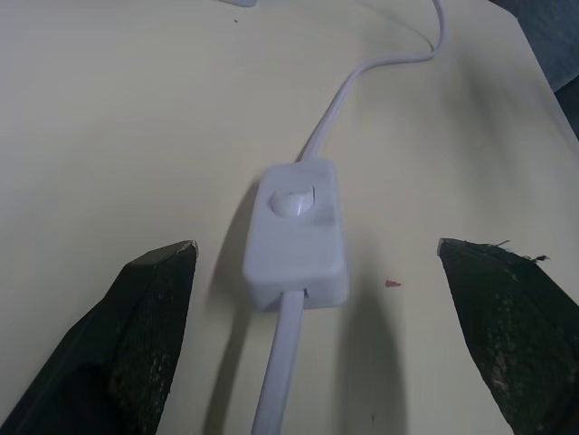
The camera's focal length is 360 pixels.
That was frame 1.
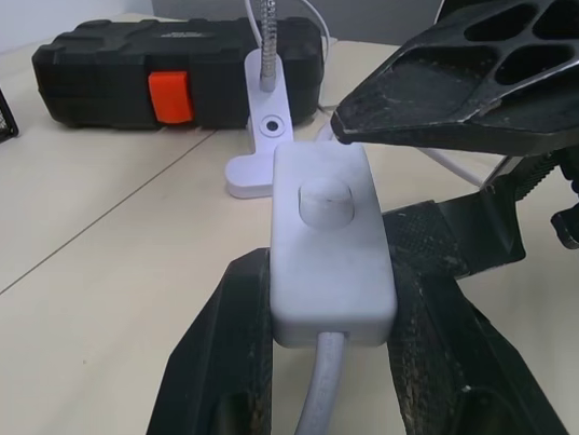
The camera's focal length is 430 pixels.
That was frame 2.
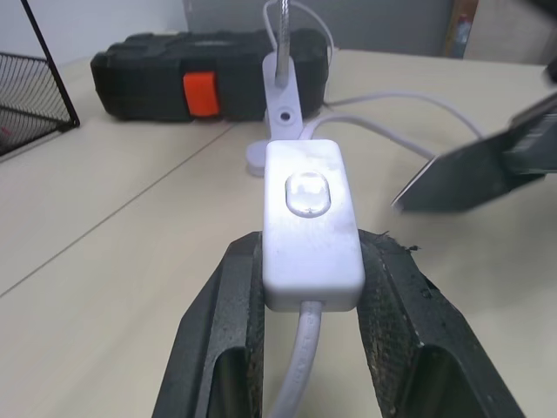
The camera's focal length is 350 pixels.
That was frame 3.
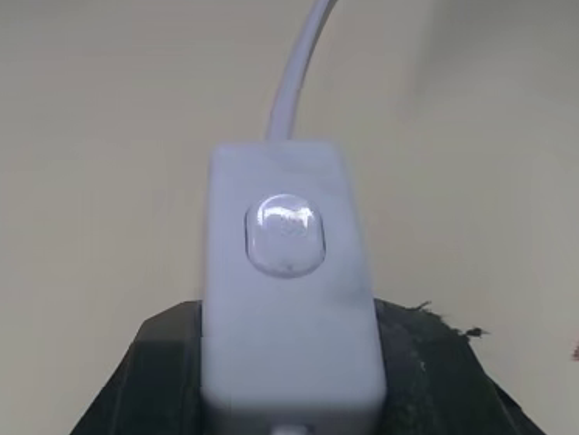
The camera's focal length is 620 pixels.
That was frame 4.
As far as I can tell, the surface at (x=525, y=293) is 10.5 cm from the camera.
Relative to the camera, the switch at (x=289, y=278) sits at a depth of 8.8 cm.
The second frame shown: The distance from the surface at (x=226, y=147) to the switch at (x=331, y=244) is 28.1 cm.
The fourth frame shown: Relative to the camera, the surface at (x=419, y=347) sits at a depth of 8.3 cm.
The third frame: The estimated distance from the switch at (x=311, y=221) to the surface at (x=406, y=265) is 2.5 cm.
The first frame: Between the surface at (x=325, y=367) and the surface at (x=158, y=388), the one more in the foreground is the surface at (x=158, y=388).
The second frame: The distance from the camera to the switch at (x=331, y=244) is 8.5 cm.
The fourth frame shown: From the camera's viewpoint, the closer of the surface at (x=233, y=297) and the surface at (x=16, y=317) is the surface at (x=233, y=297).
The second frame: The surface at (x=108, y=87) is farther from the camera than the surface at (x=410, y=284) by 28.5 cm.
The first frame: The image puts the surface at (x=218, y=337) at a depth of 10.0 cm.
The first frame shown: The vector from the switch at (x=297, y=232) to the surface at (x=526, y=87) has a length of 32.8 cm.
